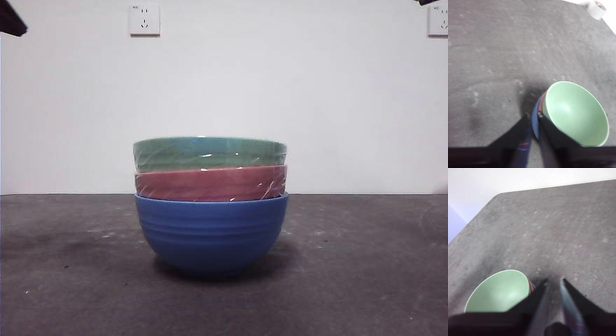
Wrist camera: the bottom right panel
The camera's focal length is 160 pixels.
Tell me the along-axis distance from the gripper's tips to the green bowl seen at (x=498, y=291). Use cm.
about 23.5 cm
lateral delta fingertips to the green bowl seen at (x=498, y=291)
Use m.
0.145 m left
